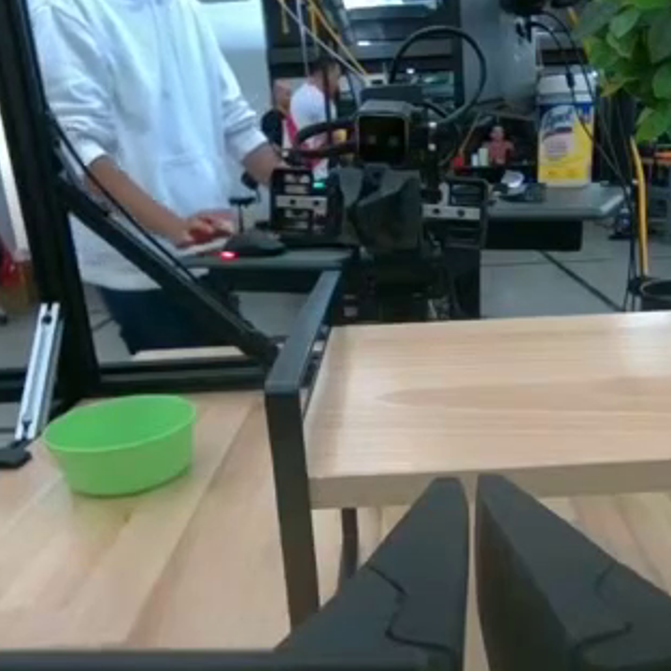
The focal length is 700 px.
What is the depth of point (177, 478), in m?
0.56
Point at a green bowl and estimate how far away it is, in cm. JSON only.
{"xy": [106, 467], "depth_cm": 52.1}
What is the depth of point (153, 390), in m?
0.77
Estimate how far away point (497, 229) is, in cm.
104.5
